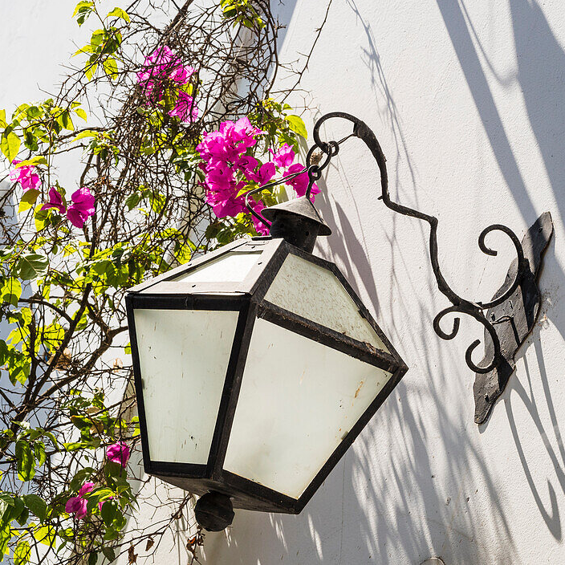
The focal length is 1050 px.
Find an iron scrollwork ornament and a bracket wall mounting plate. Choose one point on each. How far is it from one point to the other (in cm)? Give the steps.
Iron scrollwork ornament: pixel (488, 313), depth ≈ 144.0 cm
Bracket wall mounting plate: pixel (514, 316), depth ≈ 139.5 cm
Difference across the image ≈ 2.2 cm
Depth difference = 144.0 - 139.5 = 4.5 cm
Straight-line distance = sqrt(difference across the image^2 + depth difference^2) = sqrt(2.2^2 + 4.5^2) = 5.0 cm
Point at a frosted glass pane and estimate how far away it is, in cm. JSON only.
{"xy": [294, 407], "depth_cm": 119.0}
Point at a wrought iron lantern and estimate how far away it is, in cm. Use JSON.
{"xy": [274, 357], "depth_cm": 117.1}
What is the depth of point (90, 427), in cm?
195.8
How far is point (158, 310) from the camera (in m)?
1.216
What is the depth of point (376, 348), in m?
1.234
